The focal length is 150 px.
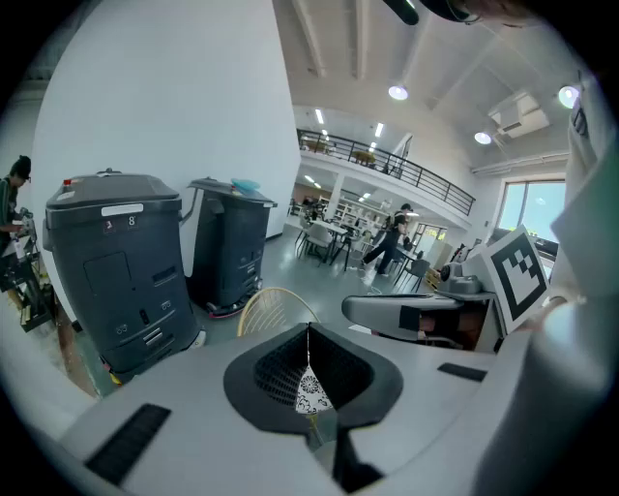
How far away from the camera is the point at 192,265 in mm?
1046

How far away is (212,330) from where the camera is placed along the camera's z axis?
0.952m

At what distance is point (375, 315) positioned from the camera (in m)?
0.113

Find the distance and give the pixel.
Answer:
(387, 243)

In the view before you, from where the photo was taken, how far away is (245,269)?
3.913 feet

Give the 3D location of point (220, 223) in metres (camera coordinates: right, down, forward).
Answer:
(-0.605, -0.176, 0.892)

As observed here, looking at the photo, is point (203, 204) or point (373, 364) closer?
point (373, 364)

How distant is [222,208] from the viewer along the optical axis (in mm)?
859

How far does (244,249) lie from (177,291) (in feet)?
1.940

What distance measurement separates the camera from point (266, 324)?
1.218 meters

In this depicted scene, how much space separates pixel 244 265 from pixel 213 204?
55.1cm

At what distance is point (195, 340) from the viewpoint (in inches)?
29.47

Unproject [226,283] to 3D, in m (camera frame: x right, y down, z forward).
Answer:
(-0.657, 0.271, 1.055)

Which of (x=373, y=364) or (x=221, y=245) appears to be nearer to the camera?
(x=373, y=364)

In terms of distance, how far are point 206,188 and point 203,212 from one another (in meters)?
0.174

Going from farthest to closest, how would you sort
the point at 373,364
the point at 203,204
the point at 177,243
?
the point at 203,204 → the point at 177,243 → the point at 373,364

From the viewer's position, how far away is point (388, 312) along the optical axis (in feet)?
0.349

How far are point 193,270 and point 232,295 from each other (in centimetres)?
40.4
